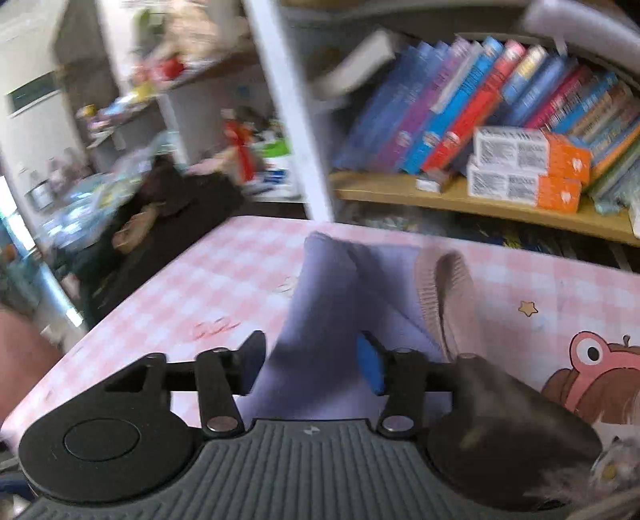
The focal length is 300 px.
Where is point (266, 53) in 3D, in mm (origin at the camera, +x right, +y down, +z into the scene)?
(-56, -273, 308)

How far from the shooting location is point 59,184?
163.0 cm

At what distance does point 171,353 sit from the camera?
28.3 cm

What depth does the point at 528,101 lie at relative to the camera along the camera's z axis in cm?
24.5

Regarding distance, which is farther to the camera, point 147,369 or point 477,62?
point 477,62

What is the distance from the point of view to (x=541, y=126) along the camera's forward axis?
0.249 metres

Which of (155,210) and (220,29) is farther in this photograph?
(155,210)

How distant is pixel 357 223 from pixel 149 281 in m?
0.335

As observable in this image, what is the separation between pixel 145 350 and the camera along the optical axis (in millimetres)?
295

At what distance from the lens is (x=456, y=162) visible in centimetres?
34.8

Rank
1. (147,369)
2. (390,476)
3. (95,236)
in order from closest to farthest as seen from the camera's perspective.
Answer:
(390,476) → (147,369) → (95,236)

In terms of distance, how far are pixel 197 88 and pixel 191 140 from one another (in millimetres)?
142

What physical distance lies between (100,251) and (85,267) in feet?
0.138

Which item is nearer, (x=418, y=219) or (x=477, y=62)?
(x=477, y=62)

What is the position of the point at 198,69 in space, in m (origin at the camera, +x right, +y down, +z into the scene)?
(-0.219, -0.388, 0.464)

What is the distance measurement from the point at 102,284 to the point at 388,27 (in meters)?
0.632

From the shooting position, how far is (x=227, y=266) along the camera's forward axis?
0.400 meters

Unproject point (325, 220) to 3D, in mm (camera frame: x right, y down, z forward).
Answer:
(22, -69, 436)

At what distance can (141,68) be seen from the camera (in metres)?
0.554

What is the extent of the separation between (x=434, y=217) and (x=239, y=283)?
27.0cm

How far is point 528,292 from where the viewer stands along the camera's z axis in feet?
0.755

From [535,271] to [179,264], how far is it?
482 millimetres

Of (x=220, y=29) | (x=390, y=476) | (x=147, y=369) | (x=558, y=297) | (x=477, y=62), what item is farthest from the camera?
(x=220, y=29)
